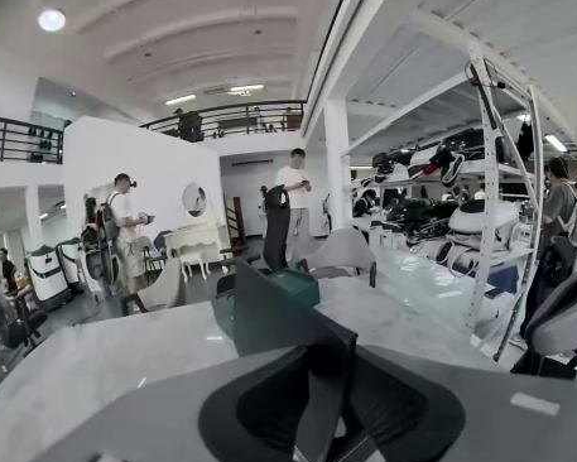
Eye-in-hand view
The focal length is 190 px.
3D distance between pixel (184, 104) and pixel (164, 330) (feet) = 30.9
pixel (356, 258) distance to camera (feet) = 4.0
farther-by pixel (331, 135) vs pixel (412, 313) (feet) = 6.9
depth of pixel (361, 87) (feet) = 7.9
